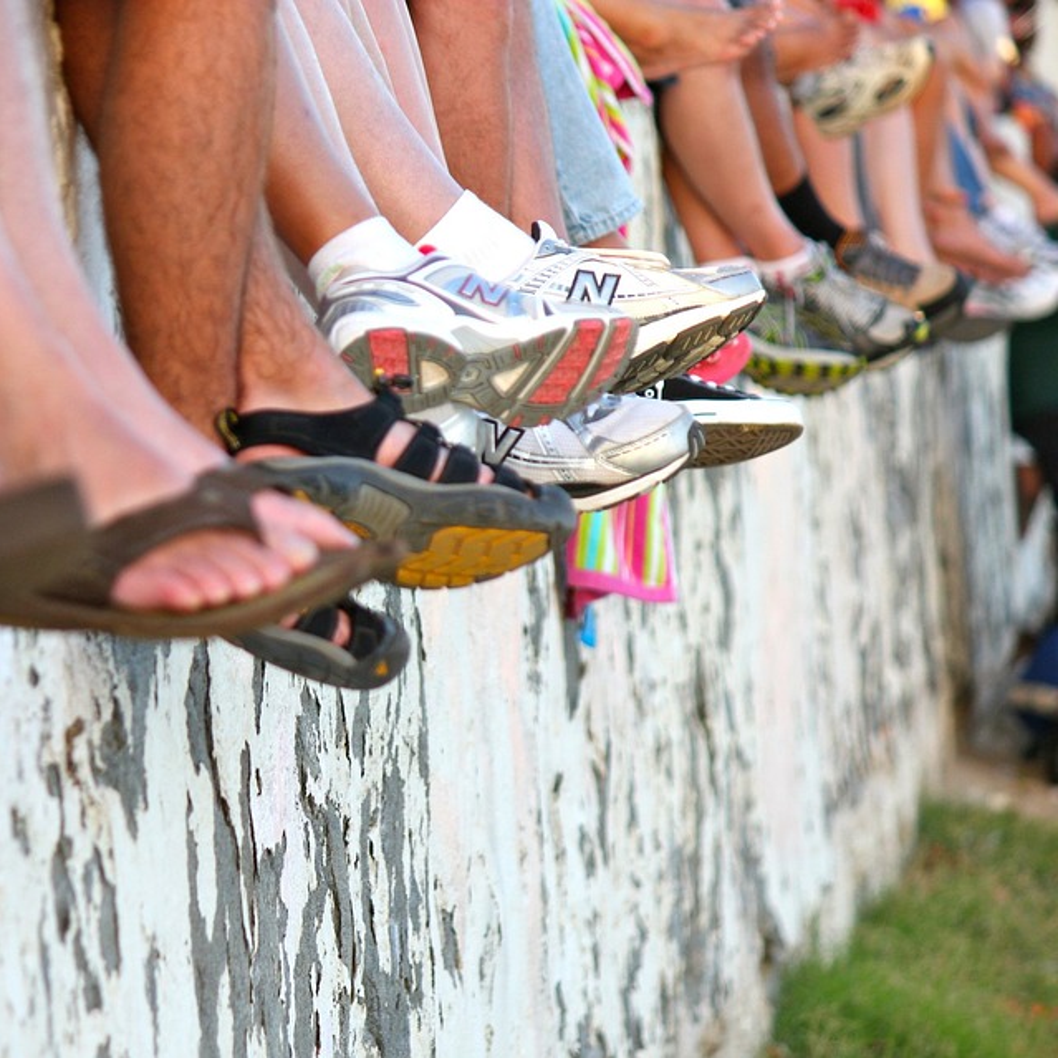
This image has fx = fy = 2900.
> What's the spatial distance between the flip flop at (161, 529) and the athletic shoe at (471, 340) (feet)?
~1.5 ft
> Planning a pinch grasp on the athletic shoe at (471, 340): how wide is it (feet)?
~0.3 ft
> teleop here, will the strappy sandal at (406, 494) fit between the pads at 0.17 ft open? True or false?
false
